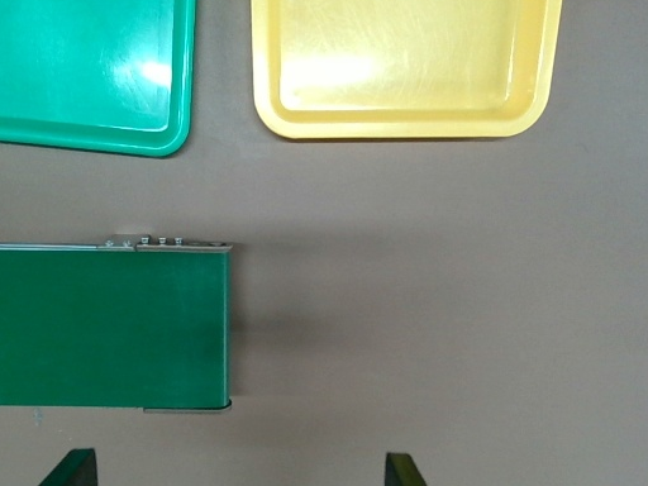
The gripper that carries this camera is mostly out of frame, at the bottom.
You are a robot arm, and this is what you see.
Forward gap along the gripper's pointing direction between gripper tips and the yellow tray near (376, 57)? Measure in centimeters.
approx. 31.2 cm

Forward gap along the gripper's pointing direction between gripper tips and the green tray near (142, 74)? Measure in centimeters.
approx. 31.0 cm

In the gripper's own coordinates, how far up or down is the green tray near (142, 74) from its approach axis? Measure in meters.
up: 0.220 m

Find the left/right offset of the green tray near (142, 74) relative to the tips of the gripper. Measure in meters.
left: 0.110 m

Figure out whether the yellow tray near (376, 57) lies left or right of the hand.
right

